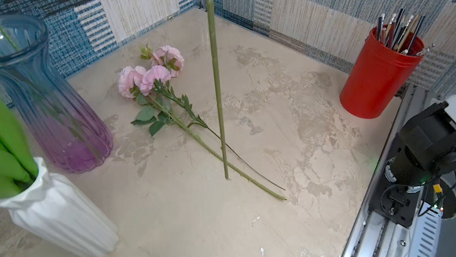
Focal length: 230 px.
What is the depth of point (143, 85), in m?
0.490
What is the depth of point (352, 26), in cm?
61.9
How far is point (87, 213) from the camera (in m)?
0.286
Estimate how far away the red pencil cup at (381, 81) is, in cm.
46.9
